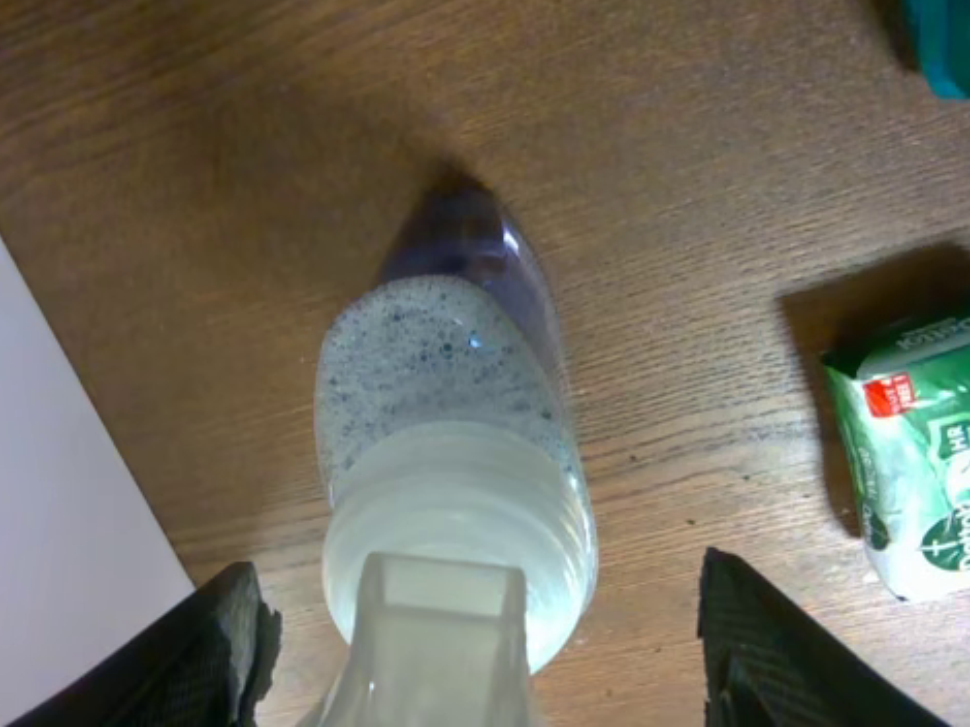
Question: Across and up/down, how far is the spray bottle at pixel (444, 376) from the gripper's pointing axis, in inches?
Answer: It's 0.1 inches left and 0.8 inches up in the gripper's frame.

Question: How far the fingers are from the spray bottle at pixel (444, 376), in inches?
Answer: I estimate 1.4 inches.

